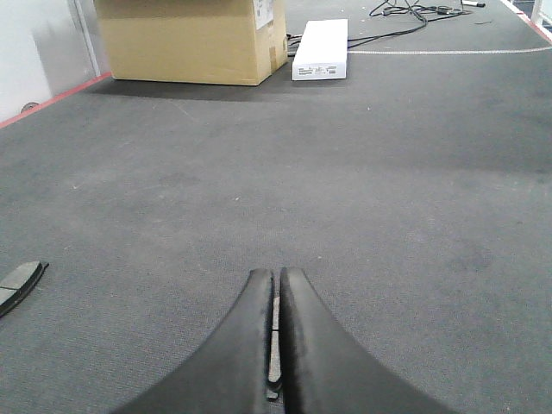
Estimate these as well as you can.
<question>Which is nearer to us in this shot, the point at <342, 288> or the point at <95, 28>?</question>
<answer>The point at <342, 288>.</answer>
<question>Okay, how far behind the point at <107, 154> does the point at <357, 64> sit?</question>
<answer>0.462 m.</answer>
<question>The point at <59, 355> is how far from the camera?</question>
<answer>0.375 m.</answer>
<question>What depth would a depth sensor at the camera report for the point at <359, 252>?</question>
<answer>0.506 m.</answer>
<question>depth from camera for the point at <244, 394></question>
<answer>0.062 m.</answer>
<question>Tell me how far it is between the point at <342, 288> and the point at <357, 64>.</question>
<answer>0.905 m.</answer>
